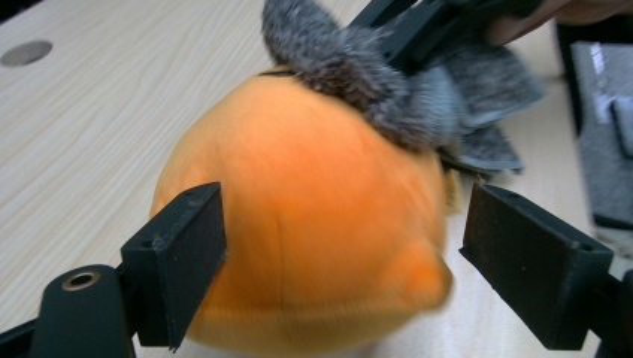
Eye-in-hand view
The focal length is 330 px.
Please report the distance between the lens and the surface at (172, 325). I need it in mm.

That's 65 millimetres.

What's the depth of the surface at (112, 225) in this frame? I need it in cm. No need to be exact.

Depth: 21 centimetres.

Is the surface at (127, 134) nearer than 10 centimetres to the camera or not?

No

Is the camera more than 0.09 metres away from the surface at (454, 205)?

Yes

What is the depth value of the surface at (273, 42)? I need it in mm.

It's about 151 millimetres away.

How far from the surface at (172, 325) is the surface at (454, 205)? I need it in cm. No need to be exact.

They're about 19 centimetres apart.

